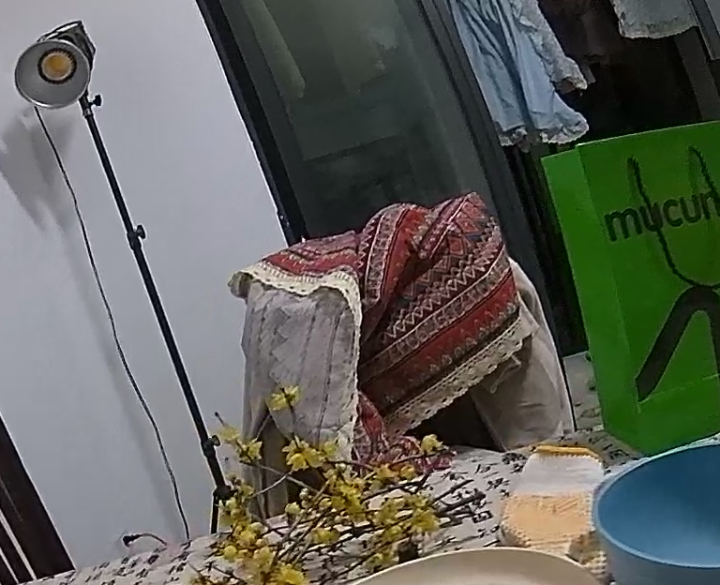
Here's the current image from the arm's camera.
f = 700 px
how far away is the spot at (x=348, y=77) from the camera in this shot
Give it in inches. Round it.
About 84 in.
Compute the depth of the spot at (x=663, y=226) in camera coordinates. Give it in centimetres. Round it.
About 58 cm.
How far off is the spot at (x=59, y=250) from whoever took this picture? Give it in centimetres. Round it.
About 188 cm.
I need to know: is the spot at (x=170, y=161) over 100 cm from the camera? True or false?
True.
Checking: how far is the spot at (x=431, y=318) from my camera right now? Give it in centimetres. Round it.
About 115 cm.
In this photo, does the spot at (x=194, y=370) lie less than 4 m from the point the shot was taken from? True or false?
True.
